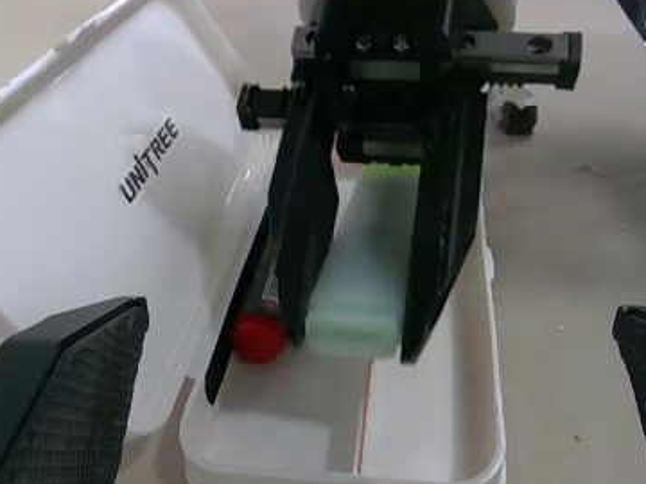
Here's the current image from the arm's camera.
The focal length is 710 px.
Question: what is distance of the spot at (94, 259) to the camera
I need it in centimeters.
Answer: The spot at (94, 259) sits about 18.5 cm away.

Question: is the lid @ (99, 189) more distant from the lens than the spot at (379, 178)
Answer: Nope.

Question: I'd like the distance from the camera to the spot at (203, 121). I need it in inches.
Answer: That's 10.3 in.

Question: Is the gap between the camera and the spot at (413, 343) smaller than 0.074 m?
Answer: Nope.

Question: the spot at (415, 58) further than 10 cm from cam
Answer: Yep.

